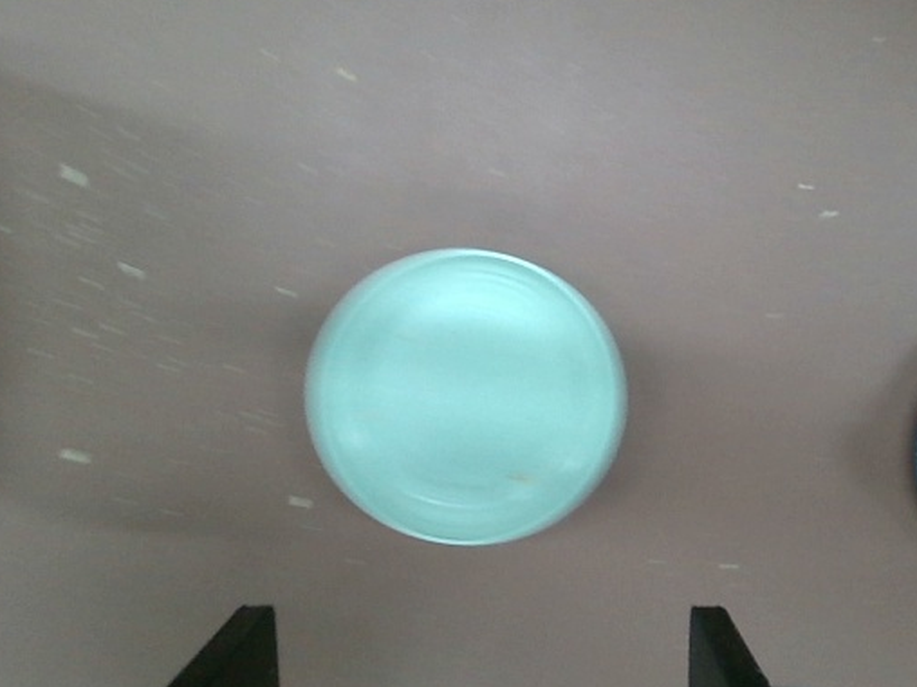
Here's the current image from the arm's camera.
For the jaws to reach the blue plate at (x=470, y=393), they need to travel 0.03 m left, 0.01 m up and 0.31 m forward.
